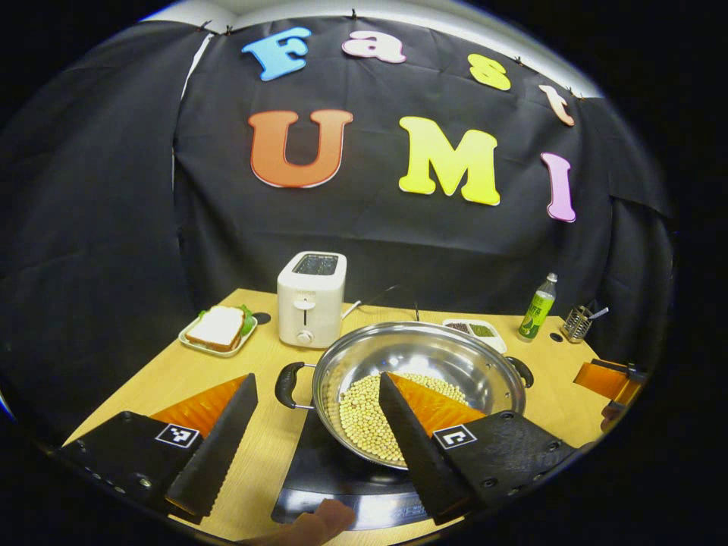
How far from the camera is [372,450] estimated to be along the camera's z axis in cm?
18.8

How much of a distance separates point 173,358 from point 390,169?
28.27 inches

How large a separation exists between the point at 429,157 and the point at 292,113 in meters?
0.424

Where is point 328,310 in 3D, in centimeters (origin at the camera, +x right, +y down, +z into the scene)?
(-5.7, 7.1, 39.4)

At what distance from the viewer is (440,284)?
2.350 ft

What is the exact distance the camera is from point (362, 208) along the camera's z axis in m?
0.646

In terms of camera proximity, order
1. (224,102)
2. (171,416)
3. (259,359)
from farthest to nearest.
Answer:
1. (224,102)
2. (259,359)
3. (171,416)

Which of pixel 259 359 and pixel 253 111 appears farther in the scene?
pixel 253 111

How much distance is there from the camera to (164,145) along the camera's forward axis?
455 millimetres

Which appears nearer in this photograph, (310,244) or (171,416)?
(171,416)

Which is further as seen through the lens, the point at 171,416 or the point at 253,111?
the point at 253,111

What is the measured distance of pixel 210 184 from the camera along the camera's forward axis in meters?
0.580

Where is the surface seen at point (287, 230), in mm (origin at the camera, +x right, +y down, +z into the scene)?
(-211, -138, 648)

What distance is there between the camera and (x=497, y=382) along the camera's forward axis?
265 mm

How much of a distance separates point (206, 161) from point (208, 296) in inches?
20.27

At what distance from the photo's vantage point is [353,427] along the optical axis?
216mm

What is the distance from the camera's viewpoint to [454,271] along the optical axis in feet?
2.319

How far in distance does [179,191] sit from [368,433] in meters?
0.849

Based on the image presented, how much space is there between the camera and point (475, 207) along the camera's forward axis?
2.166 ft

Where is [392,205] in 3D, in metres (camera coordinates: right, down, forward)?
(0.083, -0.210, 0.648)

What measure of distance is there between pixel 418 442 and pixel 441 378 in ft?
0.903

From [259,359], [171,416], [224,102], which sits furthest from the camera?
[224,102]

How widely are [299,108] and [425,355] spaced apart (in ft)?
2.518
